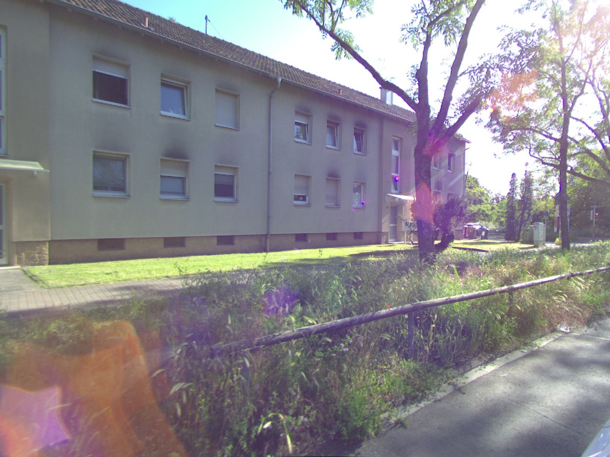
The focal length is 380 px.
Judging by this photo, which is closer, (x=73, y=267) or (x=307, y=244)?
(x=73, y=267)

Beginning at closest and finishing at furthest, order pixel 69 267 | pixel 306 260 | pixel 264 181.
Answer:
1. pixel 69 267
2. pixel 306 260
3. pixel 264 181

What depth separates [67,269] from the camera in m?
9.58

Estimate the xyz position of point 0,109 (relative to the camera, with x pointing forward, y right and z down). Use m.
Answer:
(10.33, -7.96, -3.01)

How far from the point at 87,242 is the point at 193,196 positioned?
363 cm

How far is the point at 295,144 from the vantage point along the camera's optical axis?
1690 cm

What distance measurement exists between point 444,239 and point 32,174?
15743 mm

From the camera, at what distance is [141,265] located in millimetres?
10382

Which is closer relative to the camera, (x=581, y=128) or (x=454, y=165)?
(x=581, y=128)

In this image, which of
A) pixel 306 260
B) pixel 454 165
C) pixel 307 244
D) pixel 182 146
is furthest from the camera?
pixel 454 165

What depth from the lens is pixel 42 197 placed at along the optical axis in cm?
1078

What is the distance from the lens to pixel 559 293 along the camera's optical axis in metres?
6.38

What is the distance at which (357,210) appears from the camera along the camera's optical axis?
19.8 m

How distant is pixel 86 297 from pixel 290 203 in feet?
35.1

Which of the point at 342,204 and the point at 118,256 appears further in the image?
the point at 342,204

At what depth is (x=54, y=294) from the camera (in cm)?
705

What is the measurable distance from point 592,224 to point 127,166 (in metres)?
54.3

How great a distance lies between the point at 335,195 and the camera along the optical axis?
747 inches

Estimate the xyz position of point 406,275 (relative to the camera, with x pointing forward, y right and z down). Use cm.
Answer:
(696, 190, 83)

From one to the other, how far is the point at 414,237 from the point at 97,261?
17802mm

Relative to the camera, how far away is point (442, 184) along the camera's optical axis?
2559 cm

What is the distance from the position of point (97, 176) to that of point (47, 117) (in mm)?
2054

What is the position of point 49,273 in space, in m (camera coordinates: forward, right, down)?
(8.88, -5.76, 0.98)
